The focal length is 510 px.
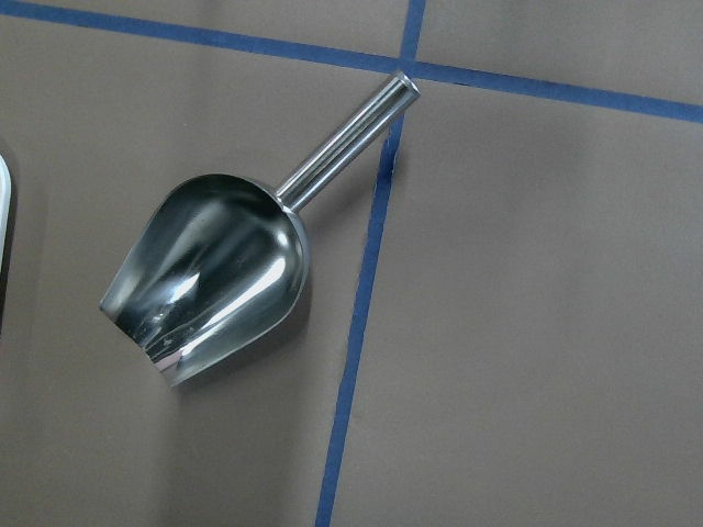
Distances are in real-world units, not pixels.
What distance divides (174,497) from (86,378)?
0.315 ft

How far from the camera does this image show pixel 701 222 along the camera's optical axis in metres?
0.296

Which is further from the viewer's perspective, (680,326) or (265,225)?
(680,326)

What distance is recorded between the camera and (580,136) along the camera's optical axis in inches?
11.63

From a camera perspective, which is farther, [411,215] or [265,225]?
[411,215]

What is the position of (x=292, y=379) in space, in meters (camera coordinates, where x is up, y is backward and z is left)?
(-0.074, -0.317, 0.037)

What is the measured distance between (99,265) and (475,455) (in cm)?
26.2

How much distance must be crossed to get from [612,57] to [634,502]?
269 mm

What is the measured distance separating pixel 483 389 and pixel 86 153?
0.283 meters

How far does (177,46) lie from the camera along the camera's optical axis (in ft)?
0.991

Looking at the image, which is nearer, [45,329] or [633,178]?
[633,178]

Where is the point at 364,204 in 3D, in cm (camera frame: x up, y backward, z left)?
(3.4, -30.5, -0.7)

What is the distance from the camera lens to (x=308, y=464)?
32.2 cm

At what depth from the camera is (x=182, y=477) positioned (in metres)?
0.327

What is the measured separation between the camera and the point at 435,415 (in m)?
0.315

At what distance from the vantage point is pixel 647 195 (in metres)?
0.296

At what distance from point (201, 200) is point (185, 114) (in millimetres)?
64

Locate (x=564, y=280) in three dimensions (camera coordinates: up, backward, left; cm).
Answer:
(-1.1, -30.3, -12.7)

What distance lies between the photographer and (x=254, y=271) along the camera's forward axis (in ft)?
0.944

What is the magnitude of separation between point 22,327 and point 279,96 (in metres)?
0.219

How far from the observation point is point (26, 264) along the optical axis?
1.042ft
